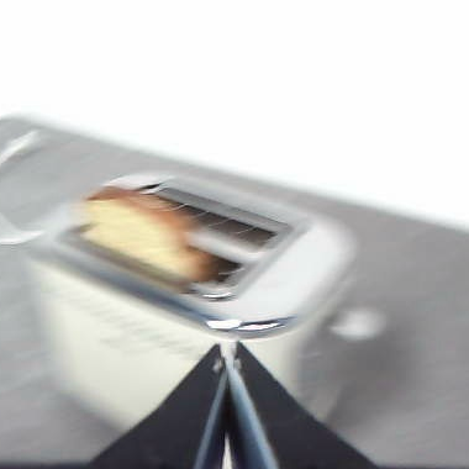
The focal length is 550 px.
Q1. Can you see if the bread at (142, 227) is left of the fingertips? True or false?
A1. true

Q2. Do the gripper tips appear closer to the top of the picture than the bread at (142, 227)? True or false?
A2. False.

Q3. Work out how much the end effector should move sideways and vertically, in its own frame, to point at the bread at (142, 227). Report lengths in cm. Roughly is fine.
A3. It's 6 cm left and 6 cm down.

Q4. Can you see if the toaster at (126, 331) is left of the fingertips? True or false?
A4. true

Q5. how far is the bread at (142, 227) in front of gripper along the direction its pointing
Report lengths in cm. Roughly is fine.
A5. 27 cm or so.

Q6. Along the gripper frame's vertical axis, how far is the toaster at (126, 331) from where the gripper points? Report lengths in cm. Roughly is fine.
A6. It's 14 cm down in the gripper's frame.

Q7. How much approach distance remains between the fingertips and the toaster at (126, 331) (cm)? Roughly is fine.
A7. Approx. 27 cm.

